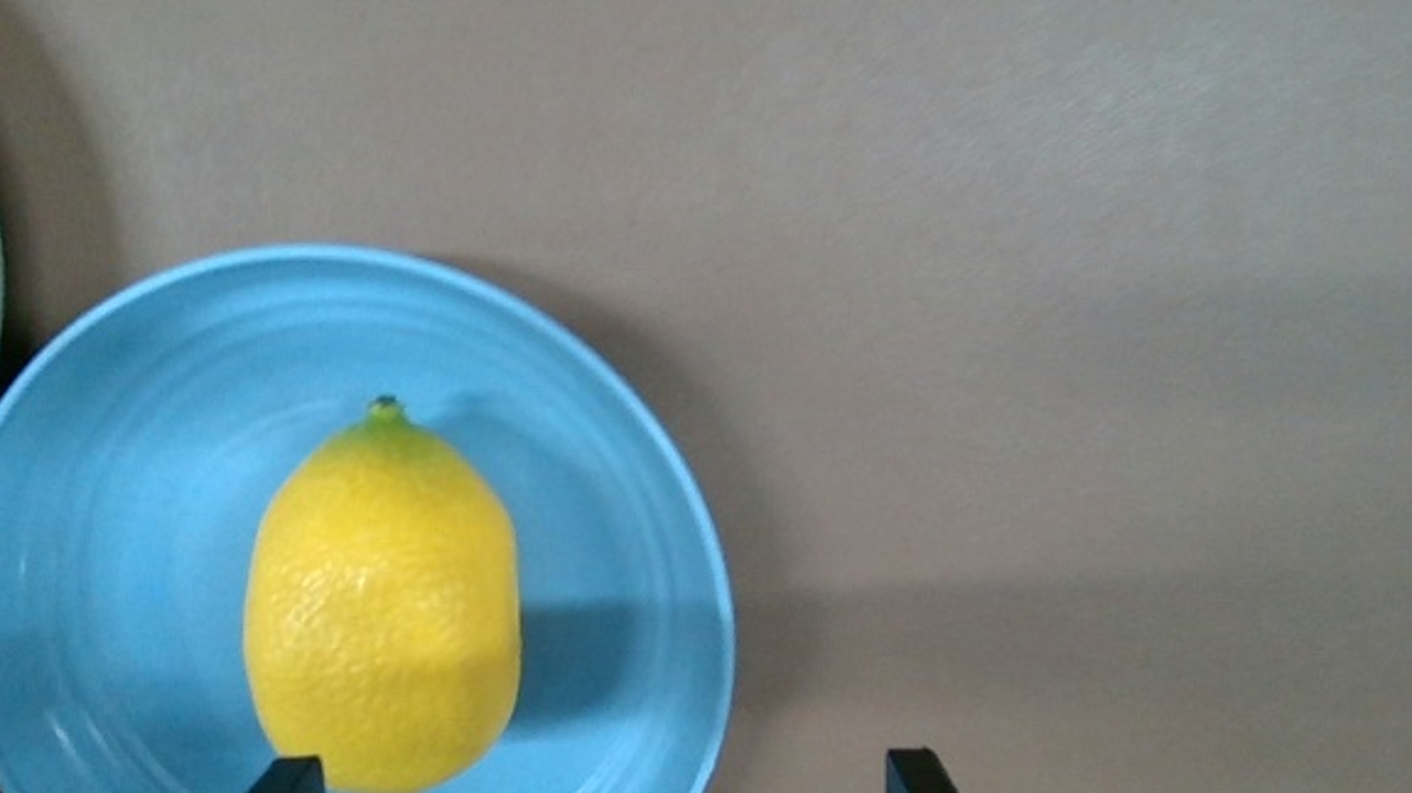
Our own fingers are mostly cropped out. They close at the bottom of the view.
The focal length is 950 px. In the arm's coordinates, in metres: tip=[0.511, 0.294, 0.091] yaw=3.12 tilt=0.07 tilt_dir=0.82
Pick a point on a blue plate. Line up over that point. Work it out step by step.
Blue plate: pixel (615, 541)
Going straight down, the gripper lands at: (641, 597)
Error right in the image ≈ -0.007 m
Error up in the image ≈ 0.015 m
Image right, in the arm's axes = (cos(yaw), sin(yaw)) = (cos(3.12), sin(3.12)) = (-1.000, 0.022)
Image up, in the arm's axes = (-sin(yaw), cos(yaw)) = (-0.022, -1.000)
Move = error right * image right + error up * image up = -0.007 * (-1.000, 0.022) + 0.015 * (-0.022, -1.000) = (0.007, -0.015) m
Goal = tip + move = (0.511, 0.294) + (0.007, -0.015) = (0.518, 0.279) m
Distance to move = sqrt(0.007^2 + (-0.015)^2) = 0.017 m
Lined up to begin with (within 0.02 m)? 0.017 < 0.02, so yes
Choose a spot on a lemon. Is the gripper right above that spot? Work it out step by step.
Lemon: pixel (384, 597)
Going straight down, the gripper lands at: (641, 597)
Error right in the image ≈ -0.050 m
Error up in the image ≈ 0.017 m
Image right, in the arm's axes = (cos(yaw), sin(yaw)) = (cos(3.12), sin(3.12)) = (-1.000, 0.022)
Image up, in the arm's axes = (-sin(yaw), cos(yaw)) = (-0.022, -1.000)
Move = error right * image right + error up * image up = -0.050 * (-1.000, 0.022) + 0.017 * (-0.022, -1.000) = (0.050, -0.018) m
Goal = tip + move = (0.511, 0.294) + (0.050, -0.018) = (0.561, 0.276) m
Distance to move = sqrt(0.050^2 + (-0.018)^2) = 0.053 m
Lined up (within 0.02 m)? 0.053 >= 0.02, so no
